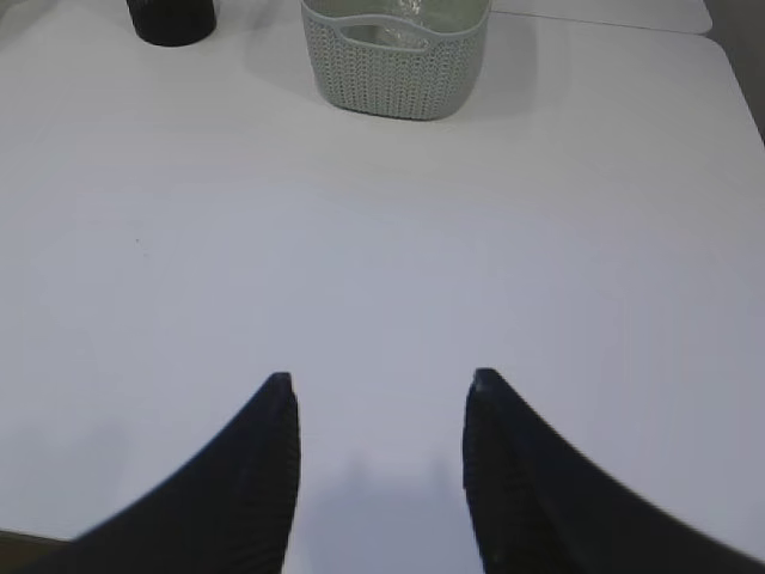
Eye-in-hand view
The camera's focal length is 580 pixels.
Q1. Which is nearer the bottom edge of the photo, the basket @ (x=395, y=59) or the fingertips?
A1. The fingertips

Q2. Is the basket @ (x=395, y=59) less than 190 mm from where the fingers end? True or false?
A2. False

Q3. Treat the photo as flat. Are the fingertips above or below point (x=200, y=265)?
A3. Below

